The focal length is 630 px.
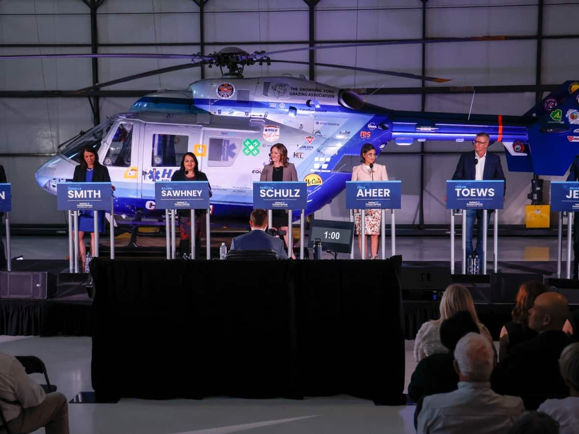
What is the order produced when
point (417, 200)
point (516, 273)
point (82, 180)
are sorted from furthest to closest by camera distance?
1. point (417, 200)
2. point (82, 180)
3. point (516, 273)

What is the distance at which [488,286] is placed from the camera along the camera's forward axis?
26.1 feet

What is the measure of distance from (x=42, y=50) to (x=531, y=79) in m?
12.8

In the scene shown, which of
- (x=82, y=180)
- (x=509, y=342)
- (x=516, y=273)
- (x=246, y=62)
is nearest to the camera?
(x=509, y=342)

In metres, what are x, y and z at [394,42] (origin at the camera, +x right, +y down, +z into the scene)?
(1.59, -2.64, 9.57)

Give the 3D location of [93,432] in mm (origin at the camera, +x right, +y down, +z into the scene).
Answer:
(-1415, 1555, 4555)

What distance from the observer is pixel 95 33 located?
16.6 m

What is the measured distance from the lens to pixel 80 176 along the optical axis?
8414mm

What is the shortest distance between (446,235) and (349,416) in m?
11.6

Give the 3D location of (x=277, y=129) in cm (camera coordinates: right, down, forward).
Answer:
(-20, -153, 1102)

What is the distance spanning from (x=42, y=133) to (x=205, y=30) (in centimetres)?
514

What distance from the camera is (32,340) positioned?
22.7ft

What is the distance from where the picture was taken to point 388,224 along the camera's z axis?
16.1 meters

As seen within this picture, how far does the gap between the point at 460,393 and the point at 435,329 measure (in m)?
1.22

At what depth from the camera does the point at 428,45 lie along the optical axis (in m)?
16.2

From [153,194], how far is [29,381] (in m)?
7.77

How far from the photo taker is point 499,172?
8.16m

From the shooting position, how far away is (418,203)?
54.2 feet

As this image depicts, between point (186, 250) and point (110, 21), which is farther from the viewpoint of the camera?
point (110, 21)

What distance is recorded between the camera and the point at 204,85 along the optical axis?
1101 centimetres

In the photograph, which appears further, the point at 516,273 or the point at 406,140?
the point at 406,140

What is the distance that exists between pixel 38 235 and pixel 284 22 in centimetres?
846
